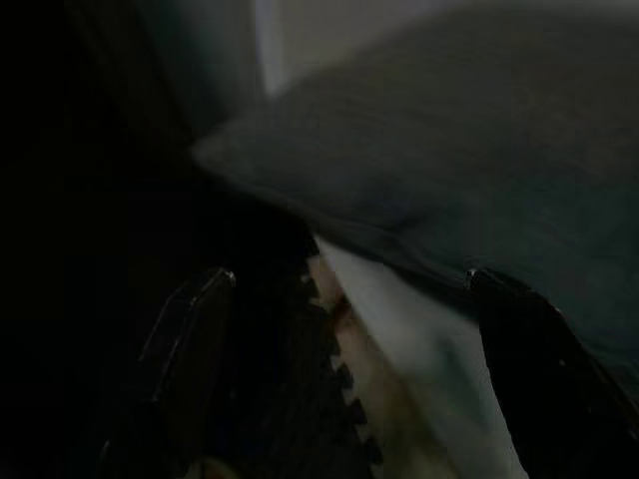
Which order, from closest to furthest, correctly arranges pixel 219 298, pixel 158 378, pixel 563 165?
1. pixel 158 378
2. pixel 219 298
3. pixel 563 165

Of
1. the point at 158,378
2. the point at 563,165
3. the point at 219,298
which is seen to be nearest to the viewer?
the point at 158,378

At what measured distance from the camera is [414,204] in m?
0.159

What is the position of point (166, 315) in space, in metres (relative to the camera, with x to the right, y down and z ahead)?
(-0.032, 0.016, 0.083)

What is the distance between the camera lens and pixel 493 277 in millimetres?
96

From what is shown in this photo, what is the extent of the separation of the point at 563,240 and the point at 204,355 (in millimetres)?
117

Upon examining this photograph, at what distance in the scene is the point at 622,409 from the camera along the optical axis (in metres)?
0.063

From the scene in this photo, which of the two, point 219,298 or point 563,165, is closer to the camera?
point 219,298

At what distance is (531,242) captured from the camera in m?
0.137

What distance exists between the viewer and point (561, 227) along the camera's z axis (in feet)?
0.442

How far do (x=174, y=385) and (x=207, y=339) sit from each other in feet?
0.057

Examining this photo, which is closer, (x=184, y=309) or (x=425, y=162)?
(x=184, y=309)

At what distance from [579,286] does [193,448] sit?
4.70 inches

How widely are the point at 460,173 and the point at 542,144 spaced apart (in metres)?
0.030

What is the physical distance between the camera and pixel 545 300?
84 millimetres

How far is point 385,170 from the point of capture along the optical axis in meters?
0.168

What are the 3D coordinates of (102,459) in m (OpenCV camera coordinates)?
(-0.033, 0.033, 0.060)

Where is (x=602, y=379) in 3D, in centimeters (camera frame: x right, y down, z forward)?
(4.7, 2.4, 6.8)

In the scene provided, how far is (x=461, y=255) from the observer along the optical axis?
147 millimetres

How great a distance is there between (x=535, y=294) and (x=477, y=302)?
0.057 ft

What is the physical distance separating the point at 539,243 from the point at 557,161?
3.2cm

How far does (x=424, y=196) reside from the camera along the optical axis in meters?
0.158
